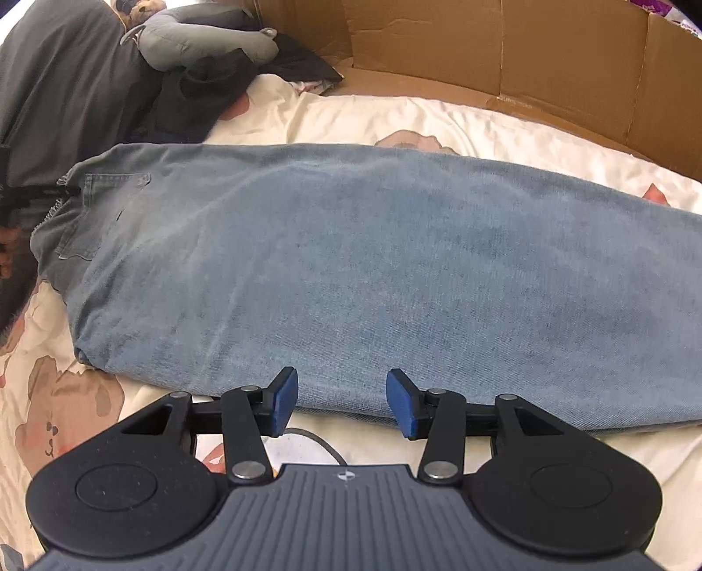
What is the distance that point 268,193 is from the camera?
29.4 cm

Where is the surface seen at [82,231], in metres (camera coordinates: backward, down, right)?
(-0.343, -0.092, -0.373)

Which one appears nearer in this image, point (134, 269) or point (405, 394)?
point (405, 394)

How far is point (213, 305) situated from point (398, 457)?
0.172 metres

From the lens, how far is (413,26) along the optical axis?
1.232 feet

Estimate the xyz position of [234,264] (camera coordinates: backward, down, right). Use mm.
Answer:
(-257, -26, -92)

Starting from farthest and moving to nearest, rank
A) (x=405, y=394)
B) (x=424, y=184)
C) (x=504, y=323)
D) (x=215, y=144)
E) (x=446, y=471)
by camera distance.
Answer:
(x=215, y=144), (x=424, y=184), (x=504, y=323), (x=405, y=394), (x=446, y=471)

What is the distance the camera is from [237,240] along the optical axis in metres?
0.269

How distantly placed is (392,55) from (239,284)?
1.557 ft

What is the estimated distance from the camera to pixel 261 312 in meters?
0.229

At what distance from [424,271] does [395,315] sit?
0.039 metres

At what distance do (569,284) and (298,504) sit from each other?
0.750 ft

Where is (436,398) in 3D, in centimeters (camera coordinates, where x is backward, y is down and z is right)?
(-9.4, 3.1, 2.7)

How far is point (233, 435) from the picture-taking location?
0.229 ft

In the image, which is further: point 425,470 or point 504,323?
point 504,323

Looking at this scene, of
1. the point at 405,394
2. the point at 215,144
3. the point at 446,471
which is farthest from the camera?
the point at 215,144

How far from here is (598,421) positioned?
0.144 m

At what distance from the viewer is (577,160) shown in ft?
0.870

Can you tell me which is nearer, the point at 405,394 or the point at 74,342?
the point at 405,394

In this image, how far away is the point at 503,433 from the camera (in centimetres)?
7.0

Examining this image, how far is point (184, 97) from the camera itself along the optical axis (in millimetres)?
349

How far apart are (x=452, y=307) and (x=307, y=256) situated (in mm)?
113

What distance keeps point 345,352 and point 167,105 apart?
1.404 feet
